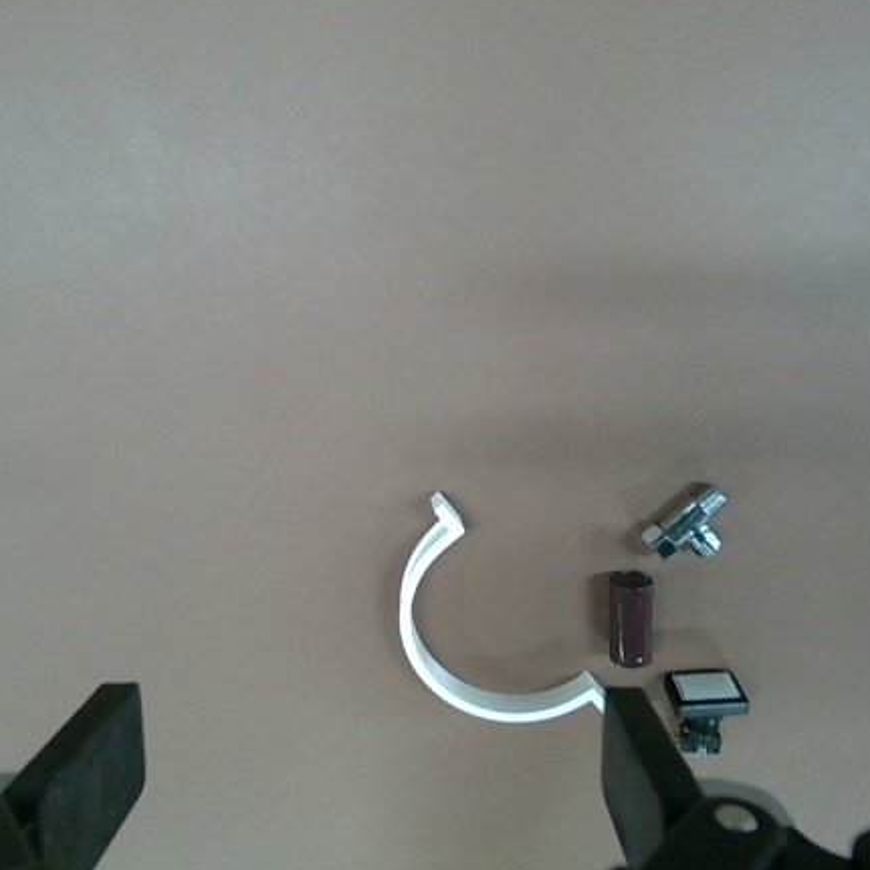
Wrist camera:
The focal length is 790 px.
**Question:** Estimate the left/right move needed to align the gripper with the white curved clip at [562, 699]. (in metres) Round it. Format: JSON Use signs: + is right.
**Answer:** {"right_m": 0.11}

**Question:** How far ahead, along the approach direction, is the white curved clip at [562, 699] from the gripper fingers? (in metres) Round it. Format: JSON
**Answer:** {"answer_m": 0.38}

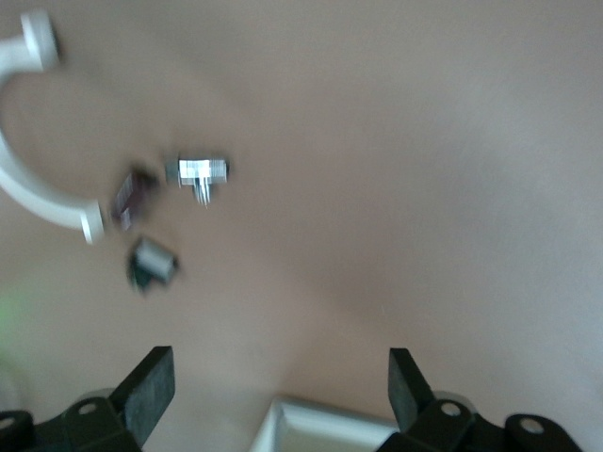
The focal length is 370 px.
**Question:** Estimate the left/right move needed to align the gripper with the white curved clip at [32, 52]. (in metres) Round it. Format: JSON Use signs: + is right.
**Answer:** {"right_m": -0.21}

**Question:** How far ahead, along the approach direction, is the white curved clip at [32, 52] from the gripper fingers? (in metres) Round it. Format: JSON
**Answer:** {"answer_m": 0.15}

